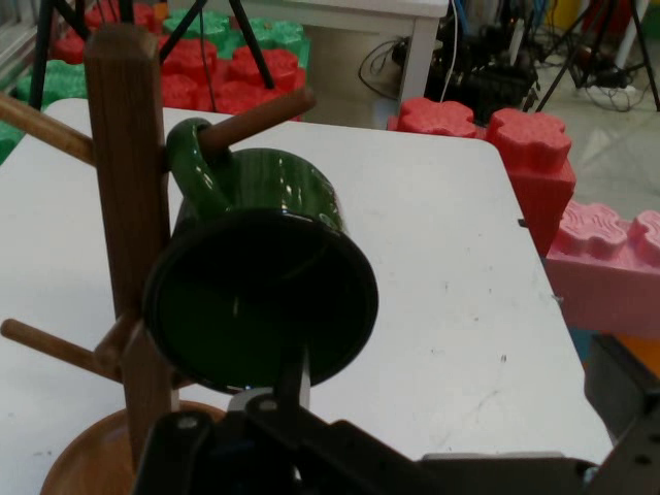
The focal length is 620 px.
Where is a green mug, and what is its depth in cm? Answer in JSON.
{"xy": [262, 273], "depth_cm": 30.3}
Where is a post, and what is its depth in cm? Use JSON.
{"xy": [122, 69], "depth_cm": 21.2}
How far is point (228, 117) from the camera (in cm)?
86.2
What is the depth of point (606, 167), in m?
2.07
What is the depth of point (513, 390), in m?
0.52
